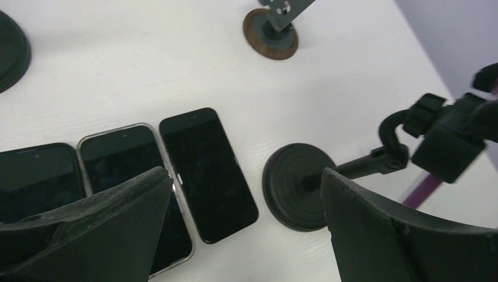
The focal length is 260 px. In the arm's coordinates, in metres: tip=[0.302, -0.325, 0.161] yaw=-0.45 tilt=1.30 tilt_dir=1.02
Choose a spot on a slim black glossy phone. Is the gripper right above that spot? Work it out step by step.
Slim black glossy phone: pixel (118, 153)
Where the gripper would land: (202, 206)
Offset right in the image ≈ -0.091 m
Offset up in the image ≈ 0.047 m
Image right, in the arm's axes = (cos(yaw), sin(yaw)) = (cos(-0.45), sin(-0.45)) = (0.900, -0.435)
Image up, in the arm's axes = (-sin(yaw), cos(yaw)) = (0.435, 0.900)
Move = offset right × image right + offset up × image up = -0.091 × (0.900, -0.435) + 0.047 × (0.435, 0.900) = (-0.061, 0.082) m
New position = tip + move = (0.302, -0.325) + (-0.061, 0.082) = (0.241, -0.243) m
Length of the move = √((-0.061)² + 0.082²) = 0.102 m
Lined up (within 0.02 m)? 0.102 ≥ 0.02, so no
